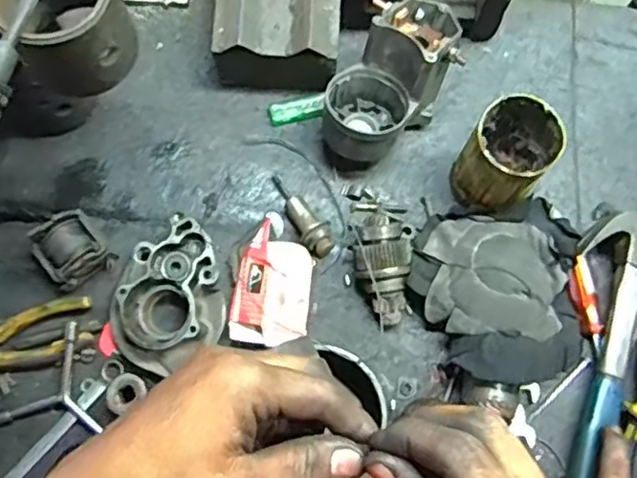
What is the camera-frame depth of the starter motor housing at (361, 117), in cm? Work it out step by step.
Edge pixels: (360, 64), (360, 168)
Actual size across the line of sight ≈ 10.3 cm
Size in the image = 168 - 64 = 104 px
Focal length ≈ 640 px
Distance from the camera = focal length · actual size / size in the image = 640 · 10.3 / 104 = 63.4 cm
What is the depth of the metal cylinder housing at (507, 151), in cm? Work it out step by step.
Edge pixels: (546, 102), (463, 207)
Actual size across the line of sight ≈ 12.4 cm
Size in the image = √((546 - 463)² + (207 - 102)²) = 134 px
Distance from the camera = focal length · actual size / size in the image = 640 · 12.4 / 134 = 59.2 cm
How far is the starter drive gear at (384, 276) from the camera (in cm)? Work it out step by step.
Edge pixels: (390, 213), (379, 325)
Actual size across the line of sight ≈ 10.4 cm
Size in the image = √((390 - 379)² + (325 - 213)²) = 113 px
Distance from the camera = focal length · actual size / size in the image = 640 · 10.4 / 113 = 58.9 cm
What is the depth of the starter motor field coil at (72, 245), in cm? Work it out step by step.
Edge pixels: (47, 220), (91, 277)
Actual size across the line of sight ≈ 6.9 cm
Size in the image = √((91 - 47)² + (277 - 220)²) = 72 px
Distance from the camera = focal length · actual size / size in the image = 640 · 6.9 / 72 = 61.3 cm
